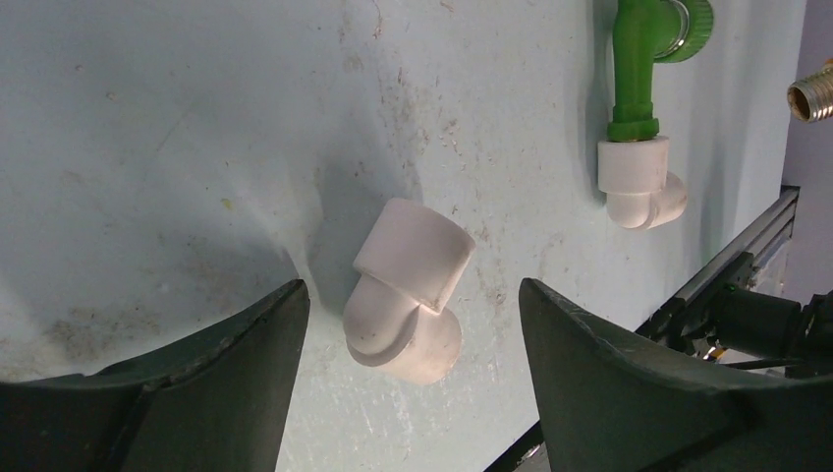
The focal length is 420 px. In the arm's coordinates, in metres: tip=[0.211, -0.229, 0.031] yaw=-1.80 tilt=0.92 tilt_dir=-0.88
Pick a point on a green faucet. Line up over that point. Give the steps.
Green faucet: at (660, 27)
Spot straight below the gripper: (412, 287)
Error right in the picture ≈ 0.165 m
Error up in the picture ≈ 0.112 m
Picture right, in the arm's axes = (cos(yaw), sin(yaw)) = (cos(-1.80), sin(-1.80)) = (-0.227, -0.974)
Picture up, in the arm's axes = (-sin(yaw), cos(yaw)) = (0.974, -0.227)
Move = error right * picture right + error up * picture up = 0.165 * (-0.227, -0.974) + 0.112 * (0.974, -0.227) = (0.072, -0.186) m
New position = tip + move = (0.211, -0.229) + (0.072, -0.186) = (0.283, -0.415) m
Distance to move = sqrt(0.072^2 + (-0.186)^2) = 0.199 m
Lined up before the move (within 0.02 m)? 0.199 >= 0.02, so no
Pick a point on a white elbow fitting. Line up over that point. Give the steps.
White elbow fitting: at (646, 192)
Spot straight below the gripper: (412, 287)
Error right in the picture ≈ 0.163 m
Error up in the picture ≈ 0.025 m
Picture right, in the arm's axes = (cos(yaw), sin(yaw)) = (cos(-1.80), sin(-1.80)) = (-0.227, -0.974)
Picture up, in the arm's axes = (-sin(yaw), cos(yaw)) = (0.974, -0.227)
Move = error right * picture right + error up * picture up = 0.163 * (-0.227, -0.974) + 0.025 * (0.974, -0.227) = (-0.013, -0.164) m
New position = tip + move = (0.211, -0.229) + (-0.013, -0.164) = (0.198, -0.393) m
Distance to move = sqrt((-0.013)^2 + (-0.164)^2) = 0.165 m
Lined up before the move (within 0.02 m)? 0.165 >= 0.02, so no
